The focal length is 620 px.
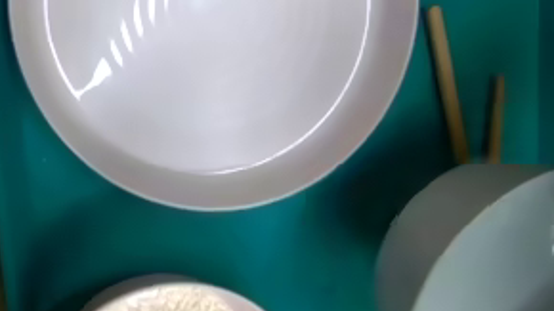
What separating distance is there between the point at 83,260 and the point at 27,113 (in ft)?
0.24

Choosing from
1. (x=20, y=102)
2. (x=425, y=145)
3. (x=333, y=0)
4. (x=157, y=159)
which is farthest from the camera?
(x=425, y=145)

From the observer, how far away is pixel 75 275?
28.5 centimetres

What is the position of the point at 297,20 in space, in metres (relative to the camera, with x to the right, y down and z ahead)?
(0.008, -0.065, 0.303)

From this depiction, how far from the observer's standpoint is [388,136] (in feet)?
1.10

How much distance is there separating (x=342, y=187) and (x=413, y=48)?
0.08 m

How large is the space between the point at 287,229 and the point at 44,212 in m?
0.12

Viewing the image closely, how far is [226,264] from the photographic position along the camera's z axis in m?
0.31

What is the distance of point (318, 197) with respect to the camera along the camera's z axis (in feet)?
1.07

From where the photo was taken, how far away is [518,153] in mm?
370

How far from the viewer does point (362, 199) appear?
1.105 ft

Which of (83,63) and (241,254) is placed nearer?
(83,63)

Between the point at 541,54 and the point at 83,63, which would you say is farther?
the point at 541,54

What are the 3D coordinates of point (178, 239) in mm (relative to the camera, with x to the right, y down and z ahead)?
(-49, 41, 302)

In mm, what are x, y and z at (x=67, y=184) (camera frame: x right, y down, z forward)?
(-97, 14, 277)

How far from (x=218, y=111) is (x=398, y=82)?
8.7 cm

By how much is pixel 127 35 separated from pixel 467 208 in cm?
15.8

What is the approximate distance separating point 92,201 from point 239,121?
0.261 feet

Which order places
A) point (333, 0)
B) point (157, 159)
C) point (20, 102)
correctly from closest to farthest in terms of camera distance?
1. point (20, 102)
2. point (157, 159)
3. point (333, 0)

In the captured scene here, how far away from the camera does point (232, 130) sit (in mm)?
298

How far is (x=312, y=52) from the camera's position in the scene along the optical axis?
308 mm

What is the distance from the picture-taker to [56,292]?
28.2 centimetres

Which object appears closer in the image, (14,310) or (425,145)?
(14,310)
